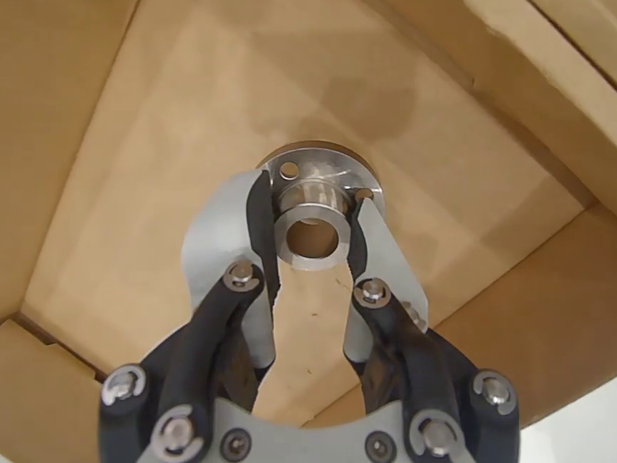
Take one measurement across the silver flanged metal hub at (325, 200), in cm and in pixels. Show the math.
True size ≈ 4.7 cm
Endpoints: (314, 142), (338, 263)
Size in the image = √((338 − 314)² + (263 − 142)²) = 123 px
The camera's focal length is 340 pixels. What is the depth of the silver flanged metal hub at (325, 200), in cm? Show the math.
Depth = focal length × true size ÷ size in the image = 340 × 4.7 ÷ 123 = 13.0 cm
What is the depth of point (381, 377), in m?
0.080
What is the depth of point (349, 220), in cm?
12.1
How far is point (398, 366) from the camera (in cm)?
7.3
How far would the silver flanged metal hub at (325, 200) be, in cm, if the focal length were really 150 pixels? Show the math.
Depth = focal length × true size ÷ size in the image = 150 × 4.7 ÷ 123 = 5.7 cm
